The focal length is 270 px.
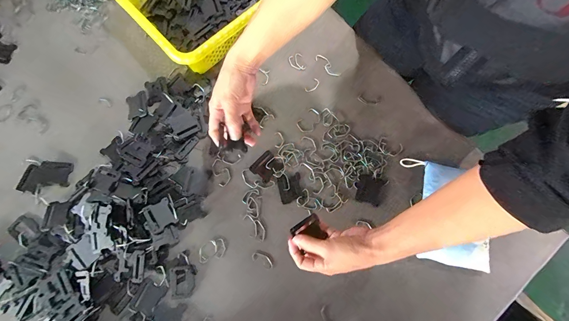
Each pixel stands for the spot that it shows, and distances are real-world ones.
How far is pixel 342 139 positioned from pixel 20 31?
69.8 cm

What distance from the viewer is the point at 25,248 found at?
45.9cm

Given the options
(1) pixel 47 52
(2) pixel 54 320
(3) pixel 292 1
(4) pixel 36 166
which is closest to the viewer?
(3) pixel 292 1

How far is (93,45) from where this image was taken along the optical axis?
558 mm

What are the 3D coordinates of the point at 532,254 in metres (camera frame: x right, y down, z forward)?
(0.440, 0.166, 0.486)

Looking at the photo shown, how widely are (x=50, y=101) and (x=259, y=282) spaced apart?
0.529 m

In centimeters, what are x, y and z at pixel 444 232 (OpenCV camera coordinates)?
(17.4, 7.8, 29.8)

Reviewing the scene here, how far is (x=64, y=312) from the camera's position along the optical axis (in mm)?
428

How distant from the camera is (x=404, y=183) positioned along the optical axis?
504 mm

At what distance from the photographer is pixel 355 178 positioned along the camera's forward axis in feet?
1.651

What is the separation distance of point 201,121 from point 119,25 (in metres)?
0.287

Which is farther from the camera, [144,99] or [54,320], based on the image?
[144,99]

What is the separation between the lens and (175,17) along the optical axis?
22.04 inches

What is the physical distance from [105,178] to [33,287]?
20.3cm

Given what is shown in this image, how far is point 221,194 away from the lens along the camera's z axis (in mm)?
496

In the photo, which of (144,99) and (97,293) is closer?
(97,293)

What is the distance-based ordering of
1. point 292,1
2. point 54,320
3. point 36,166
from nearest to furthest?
point 292,1 < point 54,320 < point 36,166

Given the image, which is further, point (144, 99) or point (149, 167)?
point (144, 99)

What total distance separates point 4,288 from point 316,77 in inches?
25.65

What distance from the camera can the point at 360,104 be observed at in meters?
0.541

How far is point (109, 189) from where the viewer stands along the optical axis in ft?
1.475

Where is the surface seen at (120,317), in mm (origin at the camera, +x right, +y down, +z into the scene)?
(-266, 254, 444)

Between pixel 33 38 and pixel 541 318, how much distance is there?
125.5cm
